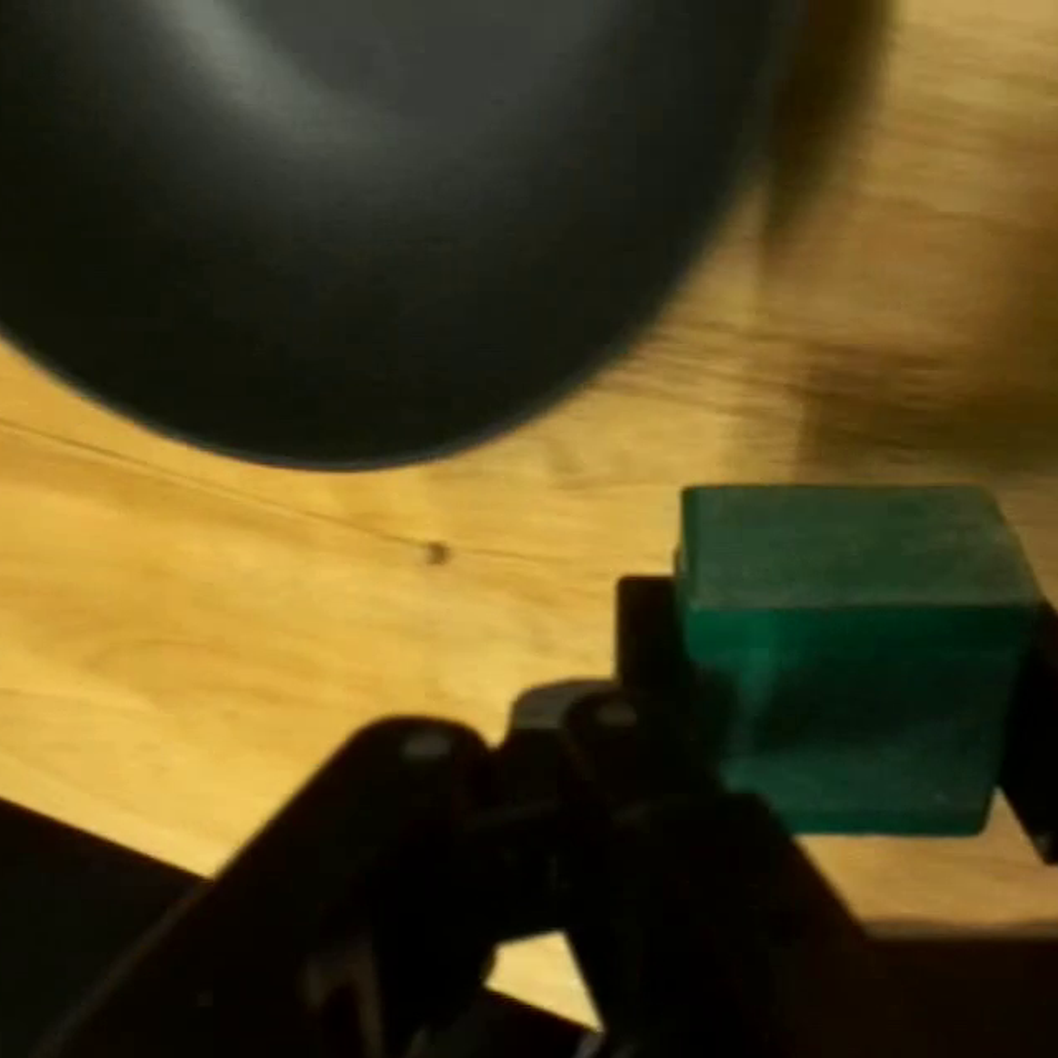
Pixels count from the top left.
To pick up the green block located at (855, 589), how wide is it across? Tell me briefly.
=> 3.8 cm or so.
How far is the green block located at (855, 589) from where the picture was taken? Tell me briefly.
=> Around 14.1 cm.
